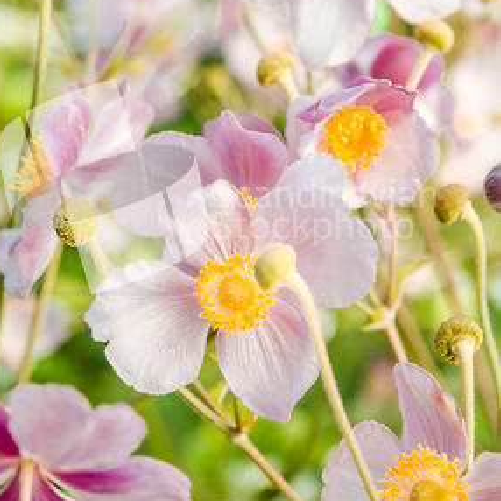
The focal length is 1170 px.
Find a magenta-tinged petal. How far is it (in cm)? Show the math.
Position in the image: (72, 428)
Endpoints: (11, 416), (141, 442)
Size in pixels = sqrt((141 - 11)^2 + (442 - 416)^2) = 133 px
True size ≈ 2.3 cm
Distance = focal length * true size / size in pixels = 1170 * 2.3 / 133 = 20.2 cm
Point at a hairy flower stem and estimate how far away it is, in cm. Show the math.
Position in the image: (41, 314)
Endpoints: (20, 384), (60, 242)
Size in pixels = sqrt((60 - 20)^2 + (384 - 242)^2) = 148 px
True size ≈ 3.4 cm
Distance = focal length * true size / size in pixels = 1170 * 3.4 / 148 = 26.9 cm
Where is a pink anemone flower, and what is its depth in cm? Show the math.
Position in the image: (230, 291)
Endpoints: (114, 368), (349, 214)
Size in pixels = sqrt((349 - 114)^2 + (368 - 214)^2) = 281 px
True size ≈ 5.6 cm
Distance = focal length * true size / size in pixels = 1170 * 5.6 / 281 = 23.3 cm
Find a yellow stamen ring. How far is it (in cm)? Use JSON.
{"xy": [424, 496], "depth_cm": 23.0}
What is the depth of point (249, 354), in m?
0.239
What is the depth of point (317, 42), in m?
0.268
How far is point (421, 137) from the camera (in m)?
0.246
